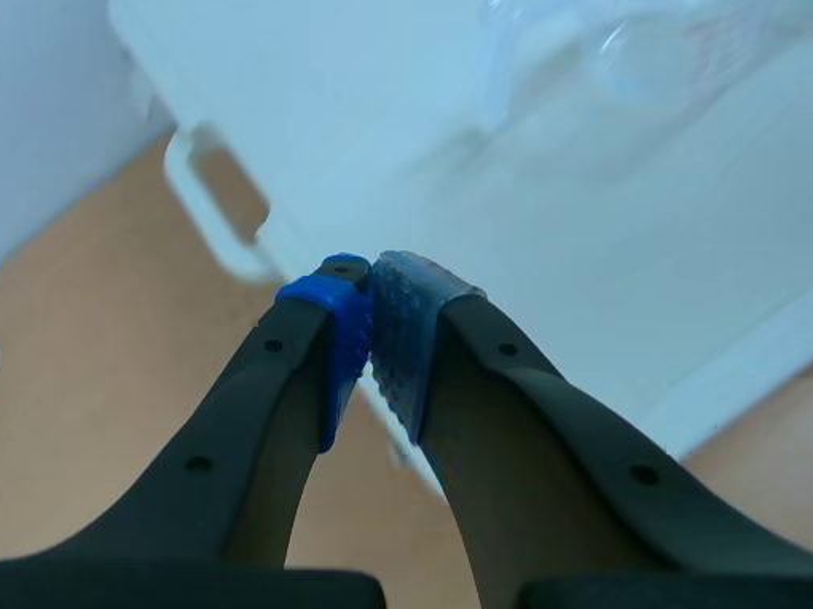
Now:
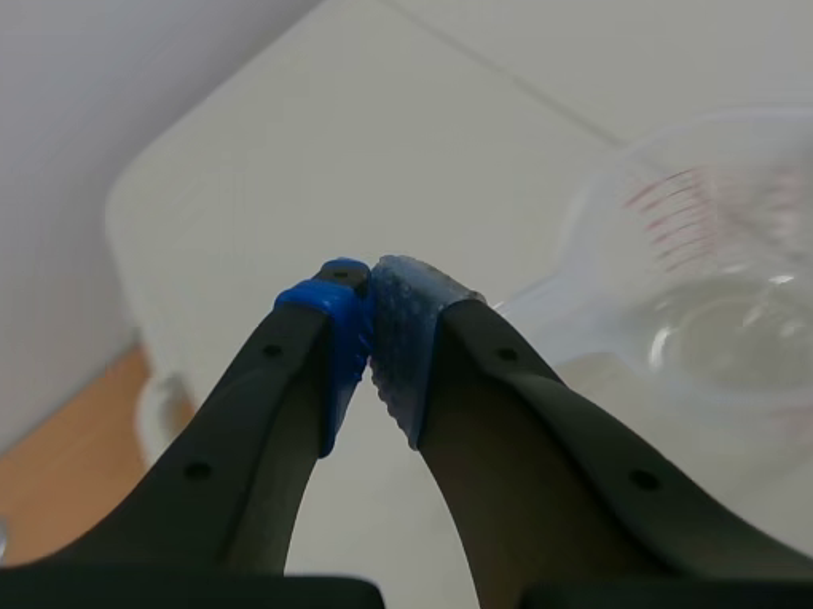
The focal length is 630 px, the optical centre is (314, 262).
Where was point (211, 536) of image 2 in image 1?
on the gripper
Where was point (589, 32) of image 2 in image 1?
out of view
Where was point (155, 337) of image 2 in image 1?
[177, 98]
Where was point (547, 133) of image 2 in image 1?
out of view
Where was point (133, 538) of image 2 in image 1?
on the gripper
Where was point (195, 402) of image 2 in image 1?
[223, 139]
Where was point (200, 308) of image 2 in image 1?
[217, 72]
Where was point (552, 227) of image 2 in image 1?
out of view
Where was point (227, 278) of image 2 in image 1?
[240, 47]
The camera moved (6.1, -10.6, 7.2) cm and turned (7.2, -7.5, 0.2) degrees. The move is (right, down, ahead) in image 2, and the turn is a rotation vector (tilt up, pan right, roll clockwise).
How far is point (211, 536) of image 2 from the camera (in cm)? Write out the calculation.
Same point in image 1: it moves with the camera, so can't triangulate
Depth by eye: about 6.1 cm
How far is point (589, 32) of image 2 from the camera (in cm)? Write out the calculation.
Same point in image 1: out of view, so can't triangulate
Depth by eye: about 35.9 cm
